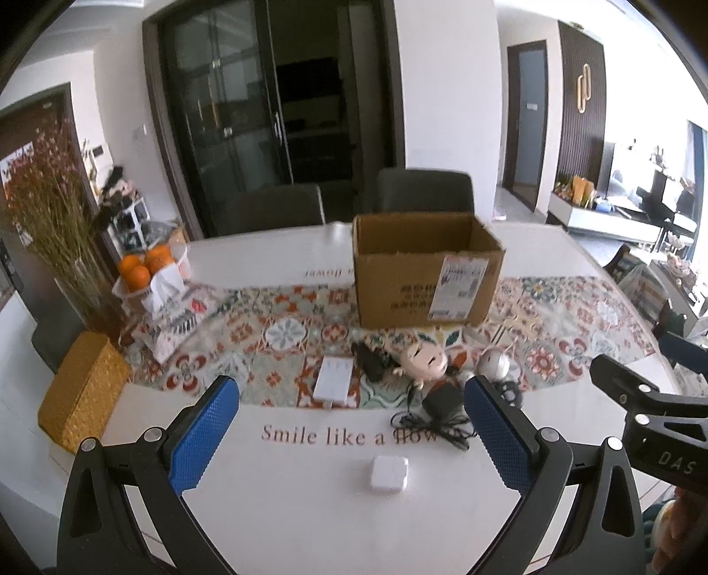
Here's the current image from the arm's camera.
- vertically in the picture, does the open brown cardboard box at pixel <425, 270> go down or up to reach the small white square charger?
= down
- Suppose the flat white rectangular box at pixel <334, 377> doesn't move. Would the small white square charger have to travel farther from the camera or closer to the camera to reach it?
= farther
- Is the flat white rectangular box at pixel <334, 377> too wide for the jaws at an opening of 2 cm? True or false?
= true
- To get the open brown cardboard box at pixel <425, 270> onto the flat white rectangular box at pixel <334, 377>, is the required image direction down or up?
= down
